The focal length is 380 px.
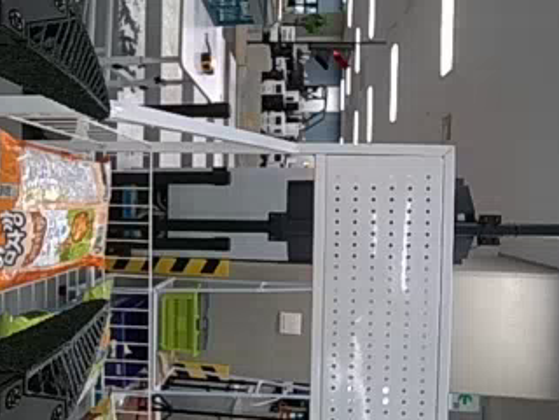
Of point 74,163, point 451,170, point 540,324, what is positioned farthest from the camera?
point 540,324

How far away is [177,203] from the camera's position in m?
2.196

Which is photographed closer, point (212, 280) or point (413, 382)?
point (413, 382)

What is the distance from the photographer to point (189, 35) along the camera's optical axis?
4.911 ft

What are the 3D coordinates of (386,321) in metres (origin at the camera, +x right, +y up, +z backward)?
(0.152, -0.159, -0.550)

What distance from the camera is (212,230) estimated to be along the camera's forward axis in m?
1.497

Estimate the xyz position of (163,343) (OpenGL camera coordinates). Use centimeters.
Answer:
(-60.9, -70.0, -194.2)

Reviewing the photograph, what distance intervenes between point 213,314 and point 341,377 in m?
1.840

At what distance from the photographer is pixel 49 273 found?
1.380 ft

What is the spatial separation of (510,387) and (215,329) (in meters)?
1.690

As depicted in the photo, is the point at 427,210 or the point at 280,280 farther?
the point at 280,280

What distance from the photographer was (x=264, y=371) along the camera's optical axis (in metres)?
2.235

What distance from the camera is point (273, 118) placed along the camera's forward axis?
327.09 inches

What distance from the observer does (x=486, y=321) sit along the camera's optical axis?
2167mm

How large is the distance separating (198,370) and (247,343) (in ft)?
1.128

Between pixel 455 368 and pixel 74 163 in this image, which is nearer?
pixel 74 163

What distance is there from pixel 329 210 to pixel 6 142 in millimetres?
397

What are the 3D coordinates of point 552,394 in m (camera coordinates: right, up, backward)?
(1.484, -1.005, -2.139)

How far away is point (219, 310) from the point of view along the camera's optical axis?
7.490 feet

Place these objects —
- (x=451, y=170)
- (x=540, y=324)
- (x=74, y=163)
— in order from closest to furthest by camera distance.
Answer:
1. (x=74, y=163)
2. (x=451, y=170)
3. (x=540, y=324)

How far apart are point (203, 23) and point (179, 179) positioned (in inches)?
27.92

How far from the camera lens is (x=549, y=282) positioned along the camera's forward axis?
214.4cm

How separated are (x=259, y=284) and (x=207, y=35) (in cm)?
136.4
